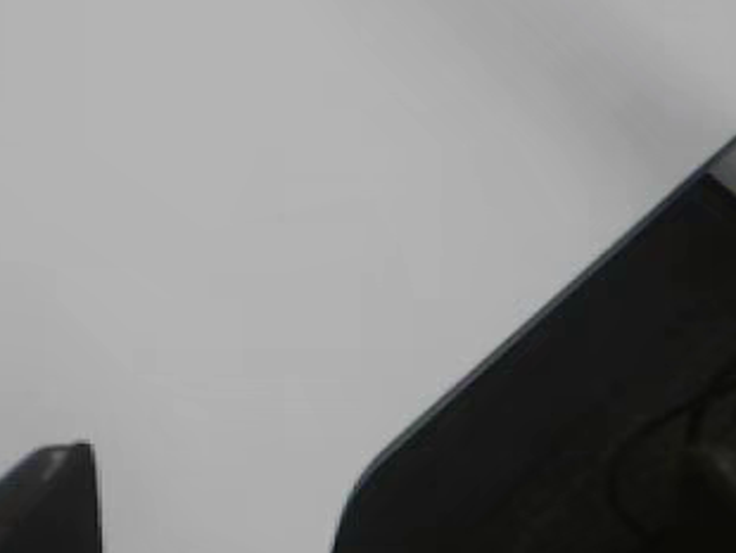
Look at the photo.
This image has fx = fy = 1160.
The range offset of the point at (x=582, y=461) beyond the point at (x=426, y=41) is 79.3 cm.
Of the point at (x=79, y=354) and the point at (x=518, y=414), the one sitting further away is the point at (x=518, y=414).
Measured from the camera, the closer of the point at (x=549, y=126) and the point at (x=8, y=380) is the point at (x=8, y=380).
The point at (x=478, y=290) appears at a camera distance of 32.0 cm.
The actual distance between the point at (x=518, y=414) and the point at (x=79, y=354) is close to 90.4 cm.
